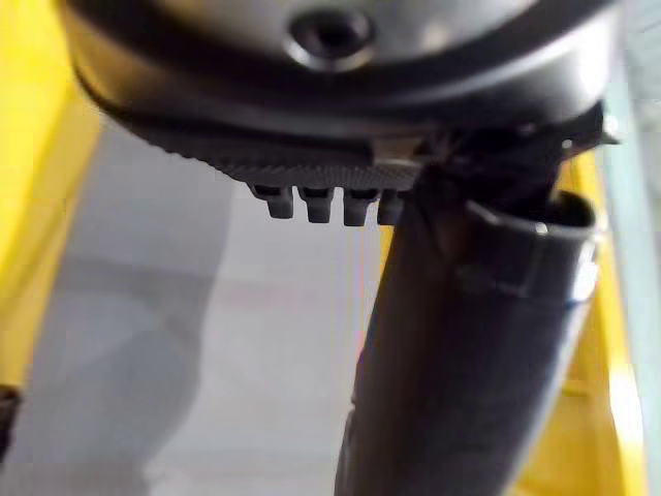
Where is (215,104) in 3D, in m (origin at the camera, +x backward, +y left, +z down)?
(-0.040, 0.017, -0.021)

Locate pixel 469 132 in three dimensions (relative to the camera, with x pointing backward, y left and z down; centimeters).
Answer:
(-4.2, -1.7, -1.8)

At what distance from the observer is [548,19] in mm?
36

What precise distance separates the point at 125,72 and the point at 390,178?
1.59 inches

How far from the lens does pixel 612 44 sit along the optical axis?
0.121 ft

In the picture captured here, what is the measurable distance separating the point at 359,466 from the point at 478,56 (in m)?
0.076

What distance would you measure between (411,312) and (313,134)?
0.032m

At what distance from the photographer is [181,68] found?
0.038 meters

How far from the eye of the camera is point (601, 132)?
4.3 centimetres

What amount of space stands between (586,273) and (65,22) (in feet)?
0.247

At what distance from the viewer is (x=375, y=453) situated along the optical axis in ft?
0.204

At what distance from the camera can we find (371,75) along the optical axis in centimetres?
3.8

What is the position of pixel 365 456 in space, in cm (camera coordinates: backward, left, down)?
(-6.5, -0.4, 4.0)

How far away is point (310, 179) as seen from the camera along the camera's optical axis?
6.0 cm

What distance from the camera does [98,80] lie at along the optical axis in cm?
4.1

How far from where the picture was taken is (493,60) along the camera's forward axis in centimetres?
3.6

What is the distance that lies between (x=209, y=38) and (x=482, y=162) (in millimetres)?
38
